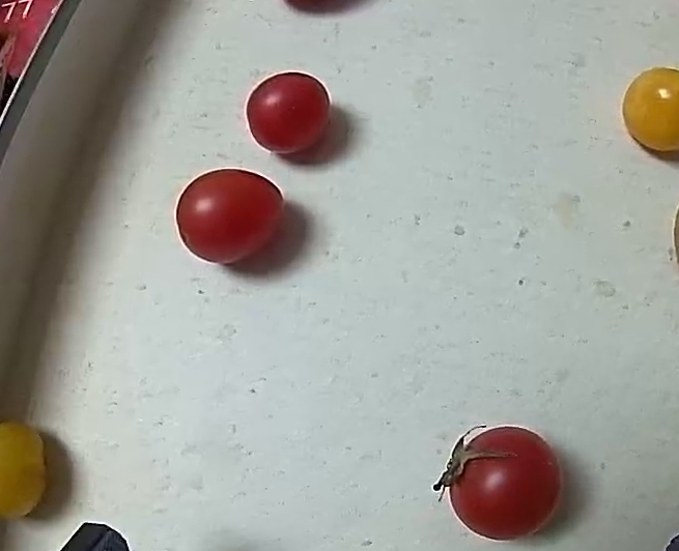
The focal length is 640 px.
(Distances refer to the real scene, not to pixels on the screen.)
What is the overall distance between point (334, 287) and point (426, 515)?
0.184ft

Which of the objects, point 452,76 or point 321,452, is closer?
point 321,452

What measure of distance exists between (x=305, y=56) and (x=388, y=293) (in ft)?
0.239

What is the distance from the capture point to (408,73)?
0.544 feet

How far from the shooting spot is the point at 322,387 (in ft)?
0.466

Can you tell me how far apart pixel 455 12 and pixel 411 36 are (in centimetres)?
1.6

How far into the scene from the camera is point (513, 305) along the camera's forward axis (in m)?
0.143

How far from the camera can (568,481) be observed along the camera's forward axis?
0.130 meters

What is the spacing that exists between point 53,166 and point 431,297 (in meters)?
0.106

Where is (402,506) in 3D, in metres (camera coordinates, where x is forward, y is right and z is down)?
(0.132, 0.013, 0.050)

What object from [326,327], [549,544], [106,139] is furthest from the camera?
[106,139]

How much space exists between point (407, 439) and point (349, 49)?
4.16 inches

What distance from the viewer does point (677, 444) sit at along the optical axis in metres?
0.129

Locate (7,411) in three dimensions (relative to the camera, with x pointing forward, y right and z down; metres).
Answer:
(0.149, -0.088, 0.033)

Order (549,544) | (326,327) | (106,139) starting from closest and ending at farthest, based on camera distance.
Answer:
(549,544) < (326,327) < (106,139)

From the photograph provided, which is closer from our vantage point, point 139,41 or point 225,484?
point 225,484

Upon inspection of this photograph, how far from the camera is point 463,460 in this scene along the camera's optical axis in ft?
0.389

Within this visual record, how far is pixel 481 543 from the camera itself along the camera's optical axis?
0.419 feet

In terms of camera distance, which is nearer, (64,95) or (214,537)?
(214,537)

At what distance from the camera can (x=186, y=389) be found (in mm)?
146

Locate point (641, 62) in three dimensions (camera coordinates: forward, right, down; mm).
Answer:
(162, 84, -63)

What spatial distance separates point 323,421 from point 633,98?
0.360 feet

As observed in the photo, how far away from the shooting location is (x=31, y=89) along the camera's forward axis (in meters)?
0.145
